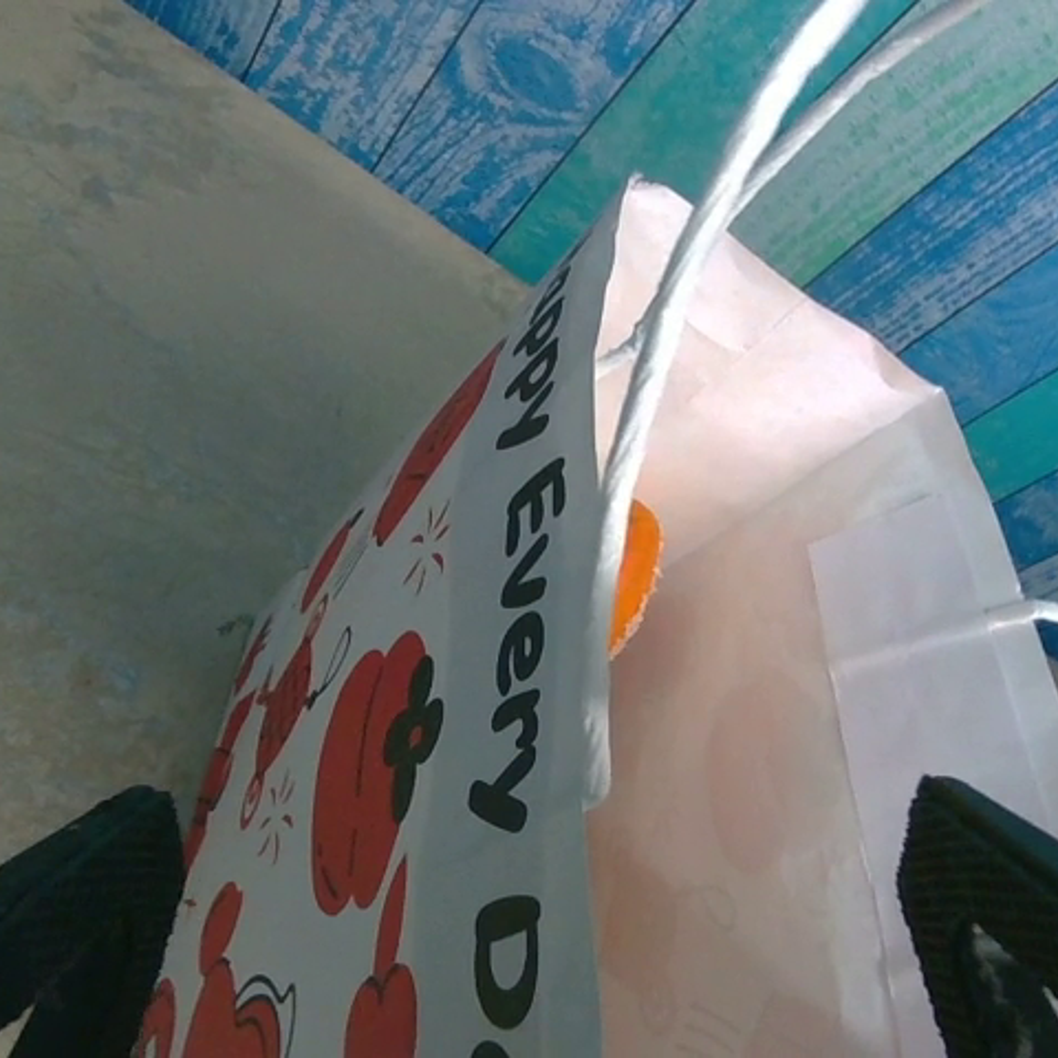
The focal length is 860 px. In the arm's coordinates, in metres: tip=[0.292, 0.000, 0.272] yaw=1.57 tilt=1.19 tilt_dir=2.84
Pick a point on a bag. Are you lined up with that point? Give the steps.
Bag: pixel (406, 891)
Where the gripper would land if lowered vertically: (54, 1028)
Error right in the image ≈ 0.012 m
Error up in the image ≈ 0.005 m
Image right, in the arm's axes = (cos(yaw), sin(yaw)) = (cos(1.57), sin(1.57)) = (0.001, 1.000)
Image up, in the arm's axes = (-sin(yaw), cos(yaw)) = (-1.000, 0.001)
Move = error right · image right + error up · image up = 0.012 · (0.001, 1.000) + 0.005 · (-1.000, 0.001) = (-0.005, 0.012) m
Goal = tip + move = (0.292, 0.000) + (-0.005, 0.012) = (0.287, 0.012) m
Length of the move = √((-0.005)² + 0.012²) = 0.013 m
Lined up (within 0.02 m)? 0.013 < 0.02, so yes
